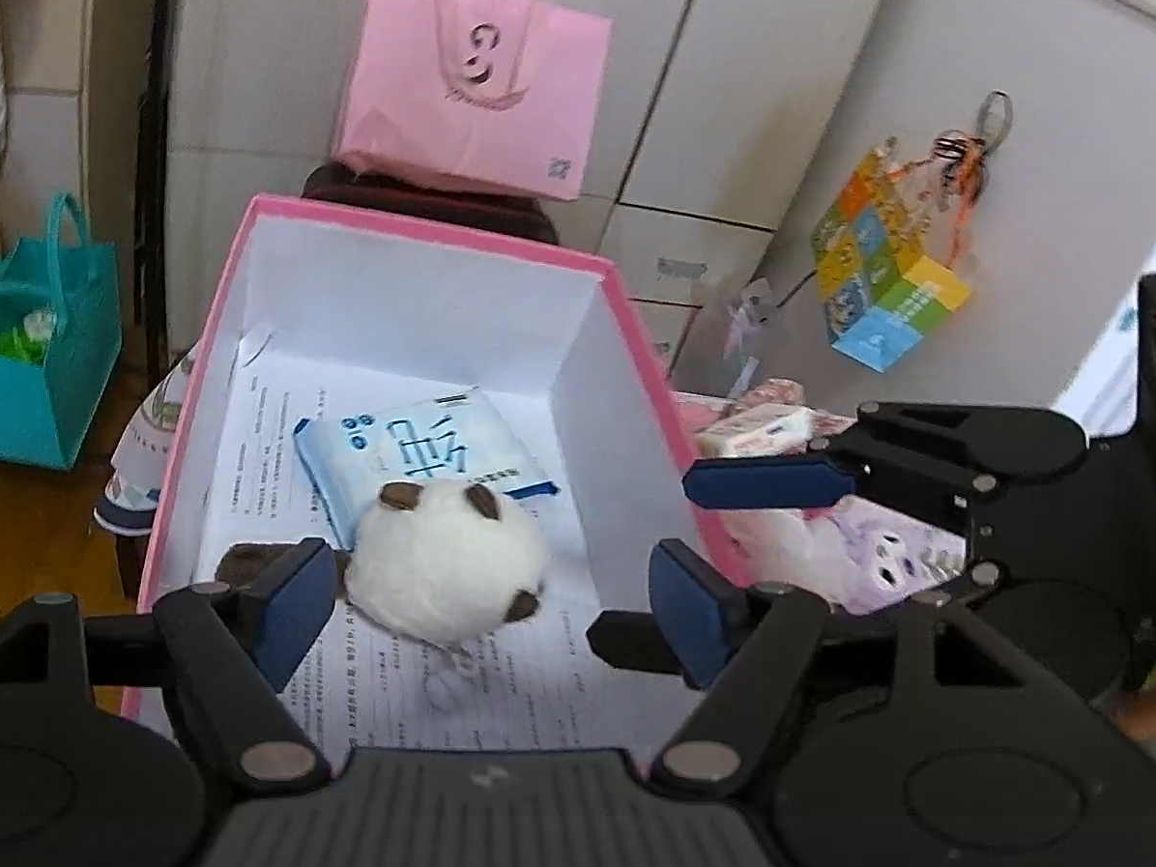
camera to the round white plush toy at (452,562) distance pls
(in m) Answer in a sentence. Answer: From the lens, the round white plush toy at (452,562) is about 0.279m away.
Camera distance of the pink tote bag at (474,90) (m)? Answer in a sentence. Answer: The depth of the pink tote bag at (474,90) is 0.853m.
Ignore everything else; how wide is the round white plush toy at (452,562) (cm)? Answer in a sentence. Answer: For the round white plush toy at (452,562), the width is 8.0cm.
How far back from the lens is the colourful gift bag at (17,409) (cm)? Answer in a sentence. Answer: The distance between the lens and the colourful gift bag at (17,409) is 77.4cm.
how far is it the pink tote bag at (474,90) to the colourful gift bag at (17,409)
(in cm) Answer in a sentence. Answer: Taking depth into account, the pink tote bag at (474,90) and the colourful gift bag at (17,409) are 70.4cm apart.
